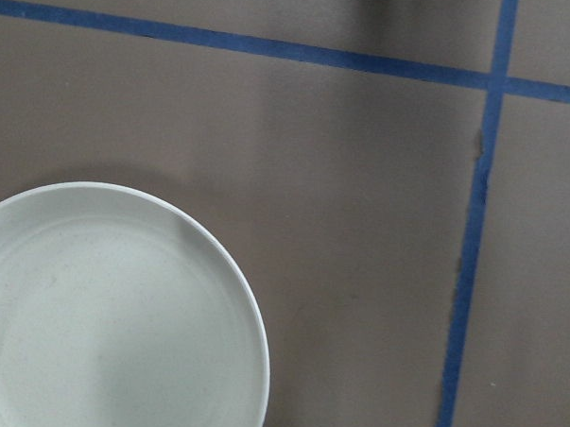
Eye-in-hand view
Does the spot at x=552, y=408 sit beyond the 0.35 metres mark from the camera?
no
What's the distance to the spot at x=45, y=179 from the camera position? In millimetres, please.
Roughly 267 millimetres from the viewpoint.
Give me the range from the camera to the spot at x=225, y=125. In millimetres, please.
Looks like 262 millimetres.
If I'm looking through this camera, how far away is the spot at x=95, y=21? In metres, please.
About 0.263 metres.
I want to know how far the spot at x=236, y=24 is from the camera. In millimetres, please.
Somewhere near 260 millimetres.
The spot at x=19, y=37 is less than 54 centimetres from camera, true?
yes
